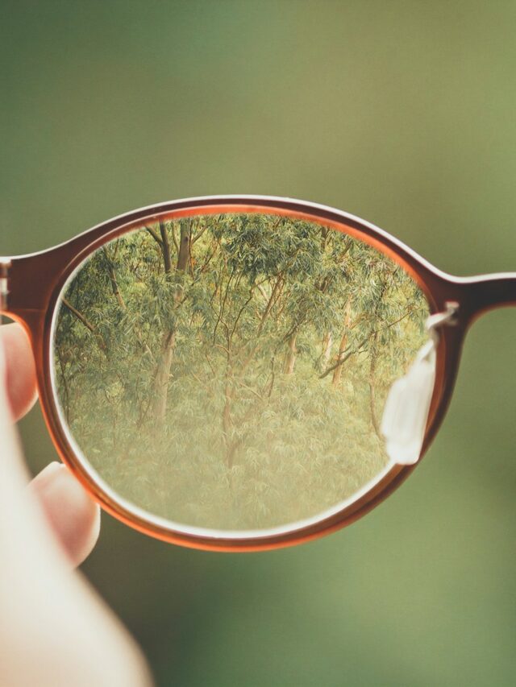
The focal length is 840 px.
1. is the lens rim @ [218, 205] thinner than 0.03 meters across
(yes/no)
No.
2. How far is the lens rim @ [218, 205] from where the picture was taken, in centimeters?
~10.4 centimeters.
